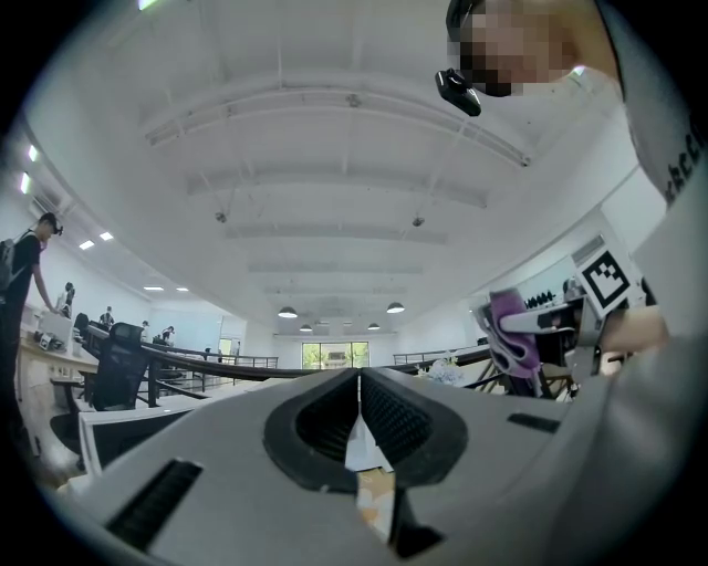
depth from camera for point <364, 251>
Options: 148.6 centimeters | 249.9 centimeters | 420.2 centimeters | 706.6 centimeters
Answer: 420.2 centimeters
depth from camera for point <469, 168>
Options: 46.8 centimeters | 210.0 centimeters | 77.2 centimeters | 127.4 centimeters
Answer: 210.0 centimeters
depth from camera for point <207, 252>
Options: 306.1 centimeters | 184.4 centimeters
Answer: 306.1 centimeters
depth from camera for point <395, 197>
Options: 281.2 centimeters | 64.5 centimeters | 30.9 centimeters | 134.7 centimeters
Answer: 281.2 centimeters
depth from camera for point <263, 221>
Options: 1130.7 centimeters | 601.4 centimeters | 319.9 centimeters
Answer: 319.9 centimeters
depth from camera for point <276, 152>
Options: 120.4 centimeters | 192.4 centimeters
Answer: 192.4 centimeters
